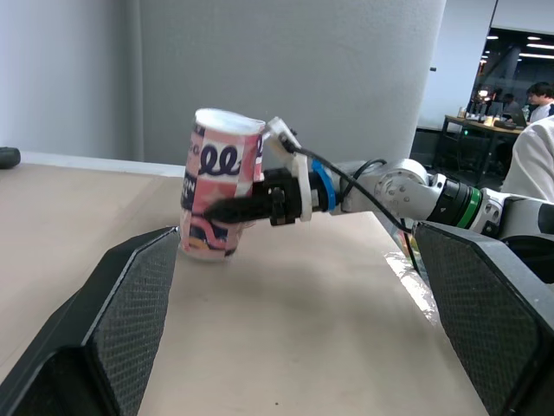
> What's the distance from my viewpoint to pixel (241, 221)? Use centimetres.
37.3
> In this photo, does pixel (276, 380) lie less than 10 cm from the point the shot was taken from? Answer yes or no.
no
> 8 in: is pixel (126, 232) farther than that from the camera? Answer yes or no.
yes
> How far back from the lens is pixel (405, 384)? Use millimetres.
264
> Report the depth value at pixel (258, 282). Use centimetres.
36.9
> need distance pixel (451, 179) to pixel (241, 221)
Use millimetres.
237
